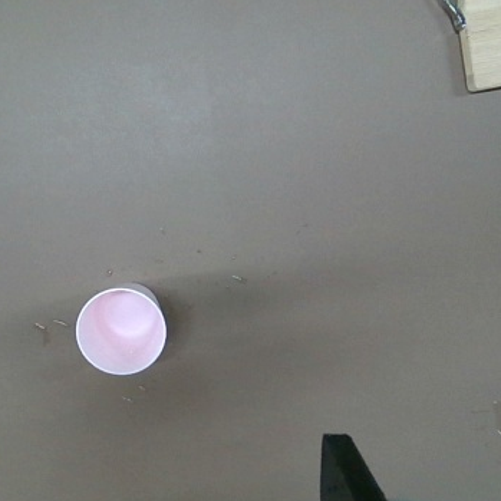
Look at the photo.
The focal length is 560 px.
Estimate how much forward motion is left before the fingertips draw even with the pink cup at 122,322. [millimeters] Close to 382 millimeters.
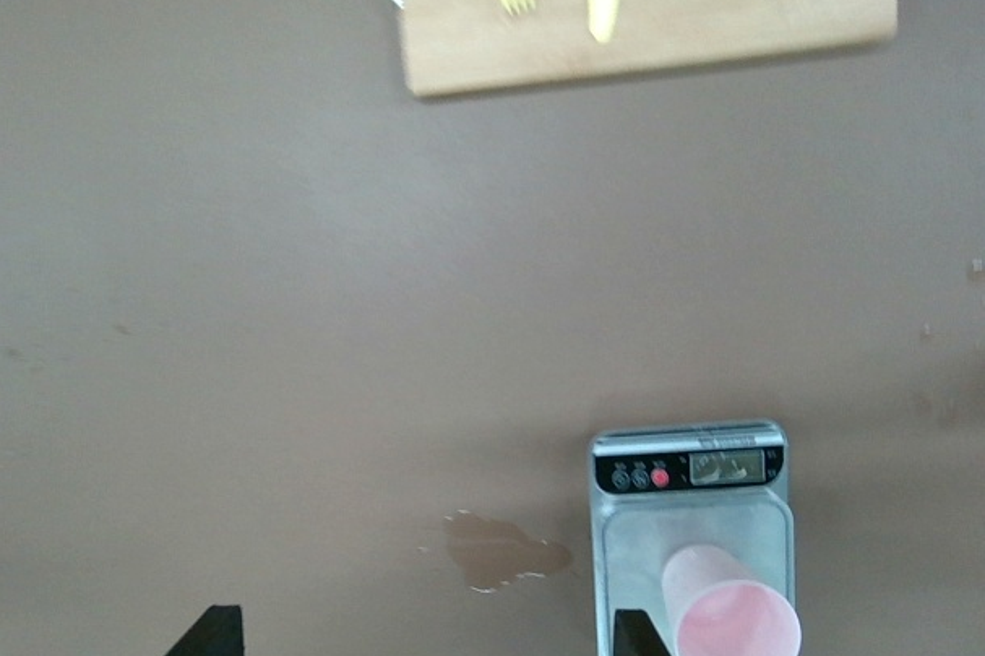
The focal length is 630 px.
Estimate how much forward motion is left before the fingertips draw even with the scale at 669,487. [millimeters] Close to 309 millimeters.
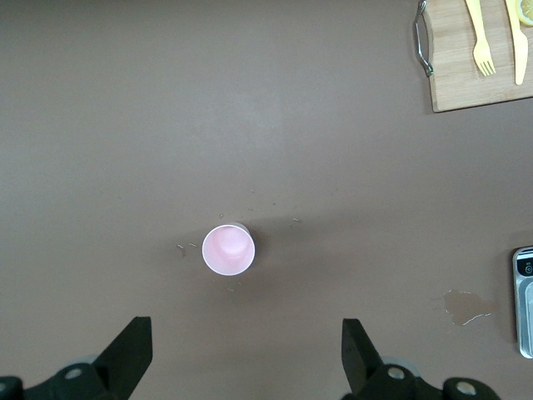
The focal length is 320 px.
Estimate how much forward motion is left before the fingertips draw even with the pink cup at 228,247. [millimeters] Close to 380 millimeters.
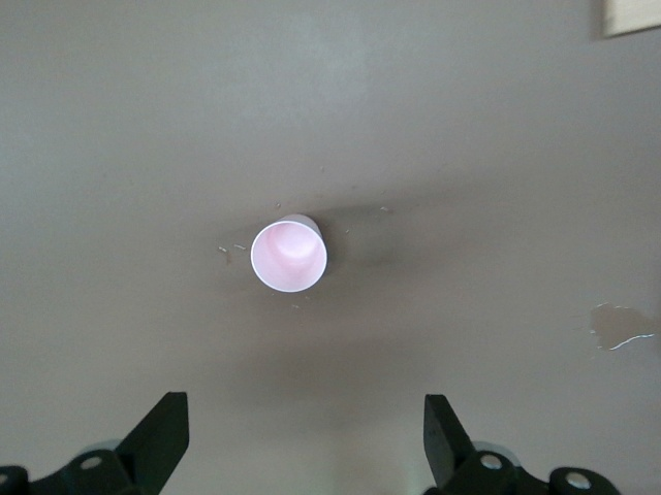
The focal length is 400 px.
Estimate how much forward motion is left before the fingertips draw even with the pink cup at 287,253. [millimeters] Close to 322 millimeters.
